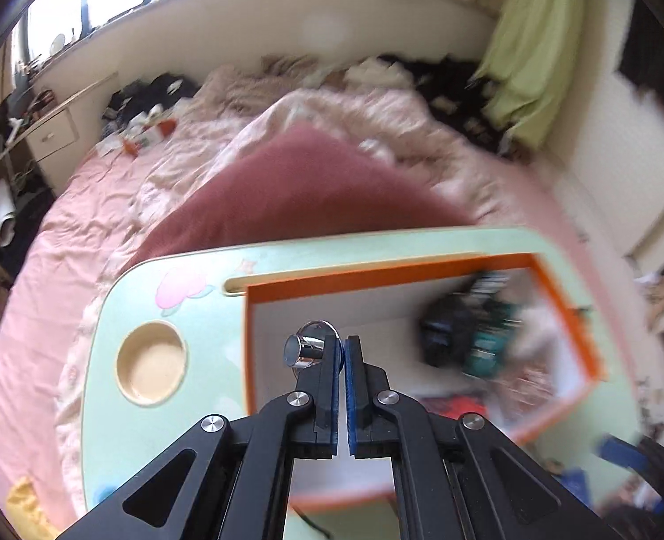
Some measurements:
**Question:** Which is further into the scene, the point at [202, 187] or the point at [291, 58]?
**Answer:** the point at [291, 58]

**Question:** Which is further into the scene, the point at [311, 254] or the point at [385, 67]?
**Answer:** the point at [385, 67]

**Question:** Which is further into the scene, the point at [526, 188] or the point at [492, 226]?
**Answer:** the point at [526, 188]

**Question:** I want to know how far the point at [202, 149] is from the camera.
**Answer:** roughly 59.9 centimetres

